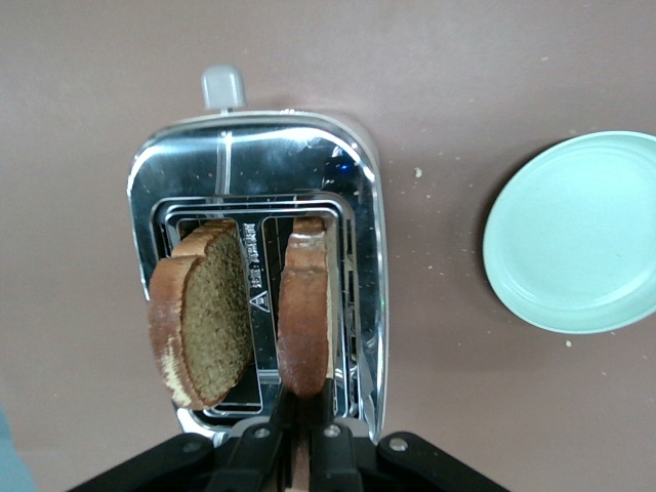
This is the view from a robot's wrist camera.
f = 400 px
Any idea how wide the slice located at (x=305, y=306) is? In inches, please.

0.6 in

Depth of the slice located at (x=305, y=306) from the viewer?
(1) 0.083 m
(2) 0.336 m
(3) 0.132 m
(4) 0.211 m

(3)

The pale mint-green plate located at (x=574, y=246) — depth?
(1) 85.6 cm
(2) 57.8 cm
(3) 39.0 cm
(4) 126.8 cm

(3)

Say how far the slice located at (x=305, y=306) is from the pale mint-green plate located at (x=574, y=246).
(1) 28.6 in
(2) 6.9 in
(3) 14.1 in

(3)

